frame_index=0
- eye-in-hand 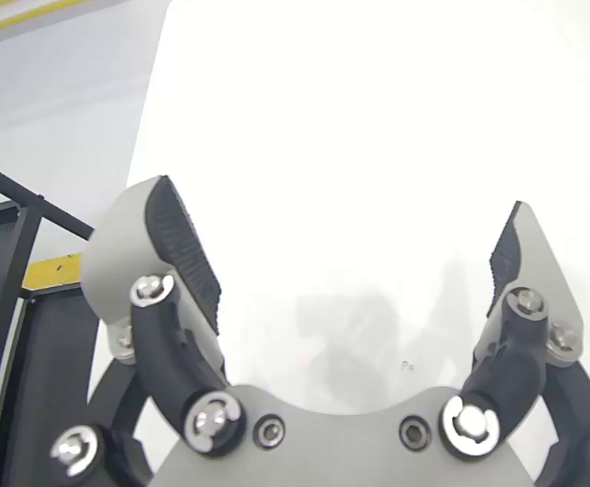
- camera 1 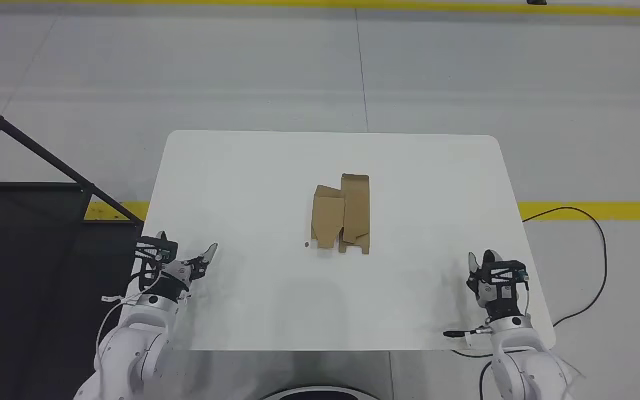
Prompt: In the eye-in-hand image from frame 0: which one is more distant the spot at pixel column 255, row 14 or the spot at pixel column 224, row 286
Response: spot at pixel column 255, row 14

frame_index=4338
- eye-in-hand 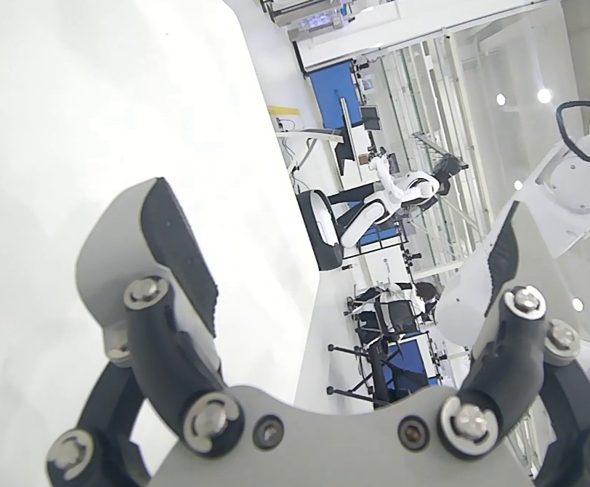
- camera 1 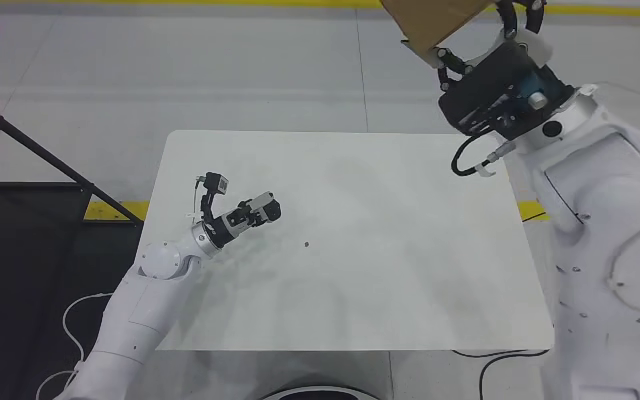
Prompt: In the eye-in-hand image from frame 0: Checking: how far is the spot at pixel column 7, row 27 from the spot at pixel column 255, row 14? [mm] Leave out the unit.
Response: 1735

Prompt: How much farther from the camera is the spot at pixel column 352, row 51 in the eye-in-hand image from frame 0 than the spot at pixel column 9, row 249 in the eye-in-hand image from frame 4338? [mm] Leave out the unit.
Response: 67

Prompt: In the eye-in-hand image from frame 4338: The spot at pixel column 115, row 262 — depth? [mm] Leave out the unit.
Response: 87

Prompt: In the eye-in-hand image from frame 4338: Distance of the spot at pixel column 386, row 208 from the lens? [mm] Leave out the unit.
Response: 2891

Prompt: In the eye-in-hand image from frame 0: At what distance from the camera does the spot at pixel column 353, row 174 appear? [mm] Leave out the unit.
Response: 200

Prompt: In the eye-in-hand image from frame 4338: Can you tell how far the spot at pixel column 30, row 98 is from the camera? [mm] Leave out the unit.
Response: 197

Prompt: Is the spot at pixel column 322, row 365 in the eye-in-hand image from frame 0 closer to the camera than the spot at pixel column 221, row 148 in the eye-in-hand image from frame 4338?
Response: Yes.

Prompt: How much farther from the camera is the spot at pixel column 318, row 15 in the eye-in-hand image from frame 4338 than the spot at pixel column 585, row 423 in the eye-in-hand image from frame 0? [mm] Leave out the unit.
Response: 4505

